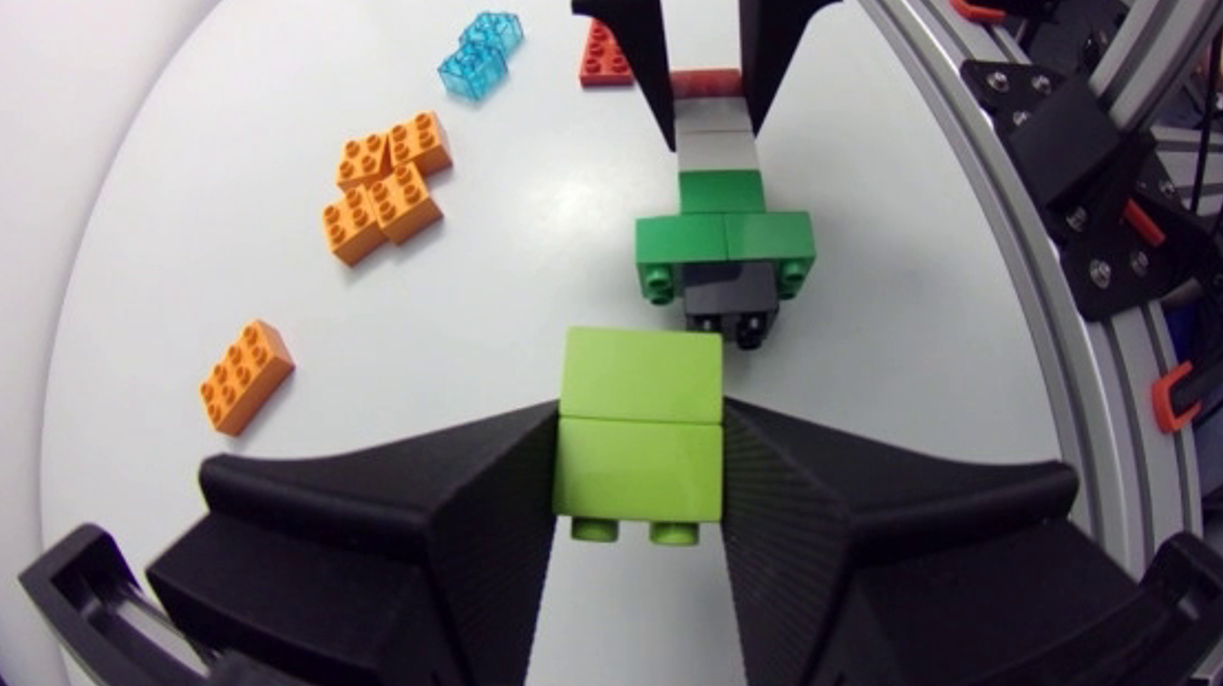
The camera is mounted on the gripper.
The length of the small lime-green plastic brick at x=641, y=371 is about 32 mm.
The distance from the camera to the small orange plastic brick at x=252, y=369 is 205 mm.
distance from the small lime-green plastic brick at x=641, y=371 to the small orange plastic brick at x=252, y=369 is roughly 230 mm
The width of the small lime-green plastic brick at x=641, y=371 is 18 mm.
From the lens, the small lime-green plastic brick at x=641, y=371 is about 100 mm away.
